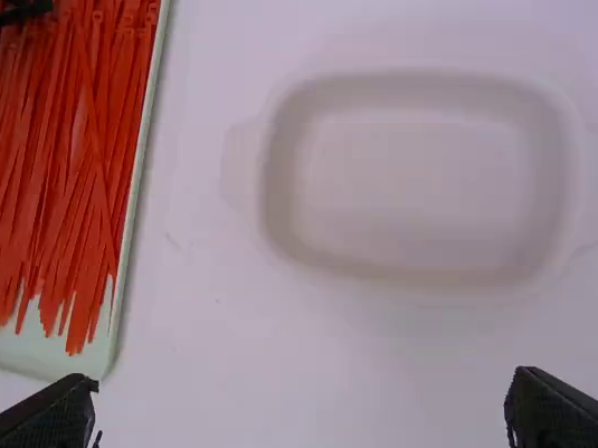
Estimate the camera's range to the point at 462,9. Answer in inches. Roughly is fine. Say it as you would aloud.

twelve inches

how far away is the dish near 421,86 from the camera in this shot
Answer in inches. Roughly is fine. Say it as you would aloud.

eleven inches

Seen from the camera, which is farther off, the point at 237,255 or the point at 473,421?

the point at 237,255

The point at 220,17 is how far from the camera? Answer in inches. Roughly is fine. Say it as you would aloud.

fourteen inches

Tell me the distance from the viewpoint to the point at 331,209. Answer in inches. Roughly is fine. Say it as you would aloud.

twelve inches

Guess how far the point at 217,11 is from the lens. Answer in inches. Roughly is fine. Say it as you would aloud.

fourteen inches

What's the distance to the point at 512,359 from the camera position? Answer in inches. Roughly is fine. Say it as you would aloud.

eleven inches

